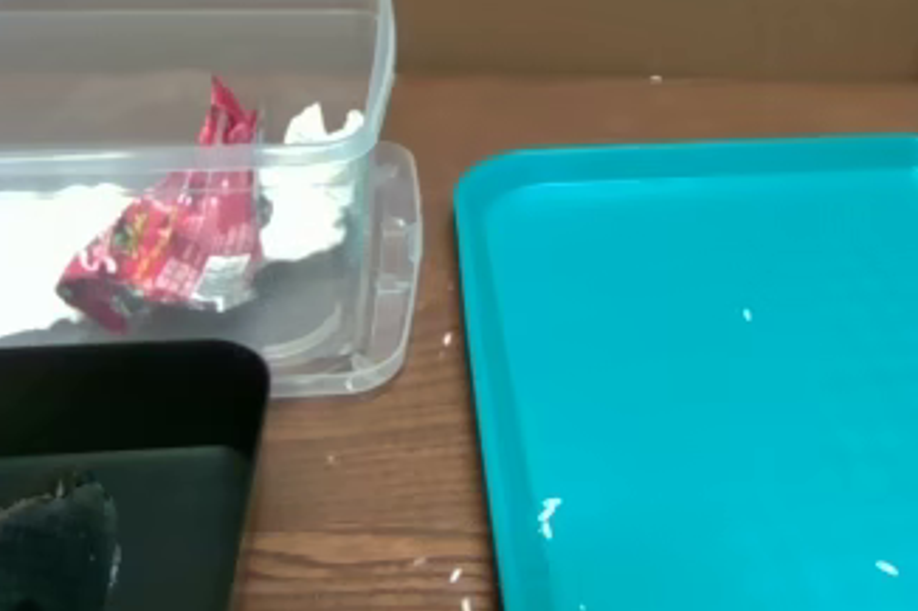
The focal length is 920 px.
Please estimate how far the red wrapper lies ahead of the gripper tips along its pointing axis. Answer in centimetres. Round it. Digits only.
22
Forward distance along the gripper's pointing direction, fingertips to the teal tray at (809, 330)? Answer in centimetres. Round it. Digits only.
25
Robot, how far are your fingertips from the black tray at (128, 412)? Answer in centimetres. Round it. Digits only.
26
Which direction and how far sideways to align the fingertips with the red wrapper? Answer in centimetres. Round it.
left: 14
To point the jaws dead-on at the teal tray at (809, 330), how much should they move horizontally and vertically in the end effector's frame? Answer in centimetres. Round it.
right: 11, then down: 15
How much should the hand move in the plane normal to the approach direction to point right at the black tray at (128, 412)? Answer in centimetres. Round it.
left: 14, then down: 13
